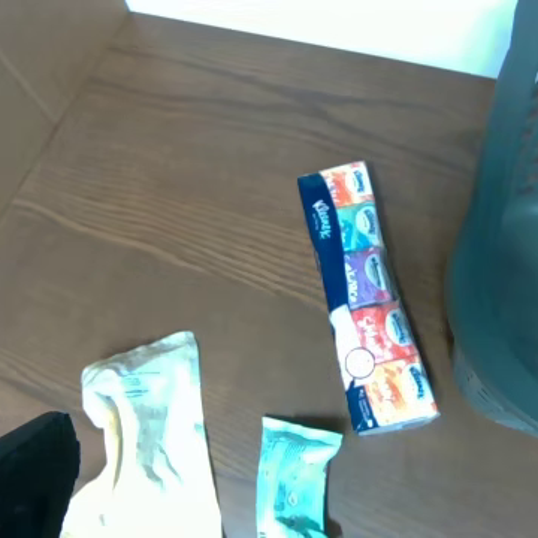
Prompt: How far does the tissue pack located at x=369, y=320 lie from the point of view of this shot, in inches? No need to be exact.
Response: It's 18 inches away.

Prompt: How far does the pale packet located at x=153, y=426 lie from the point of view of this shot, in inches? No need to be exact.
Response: It's 18 inches away.

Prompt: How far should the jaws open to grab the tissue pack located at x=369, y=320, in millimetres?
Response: About 65 millimetres, judging by the image.

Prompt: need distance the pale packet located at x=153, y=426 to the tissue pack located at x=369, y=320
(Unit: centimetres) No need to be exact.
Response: approx 23 centimetres

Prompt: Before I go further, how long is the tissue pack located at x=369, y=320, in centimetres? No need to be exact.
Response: It measures roughly 27 centimetres.

